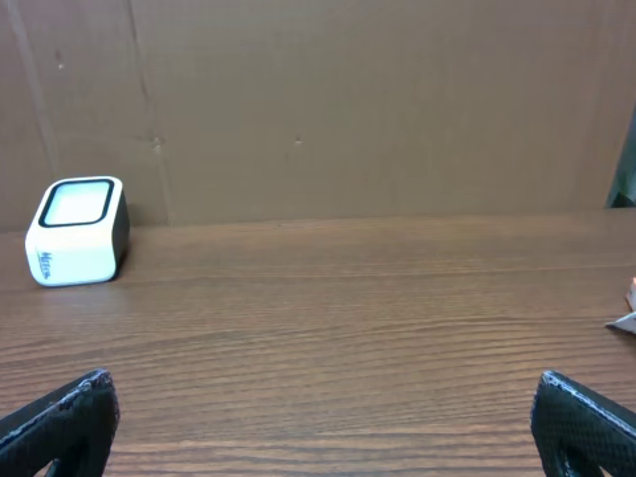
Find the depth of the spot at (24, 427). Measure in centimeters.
6.8
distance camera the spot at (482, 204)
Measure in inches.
25.4
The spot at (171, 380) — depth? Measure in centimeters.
34.9
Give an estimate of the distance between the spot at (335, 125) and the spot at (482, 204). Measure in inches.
10.0
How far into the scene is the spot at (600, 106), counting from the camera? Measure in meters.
0.589
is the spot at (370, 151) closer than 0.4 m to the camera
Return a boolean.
false
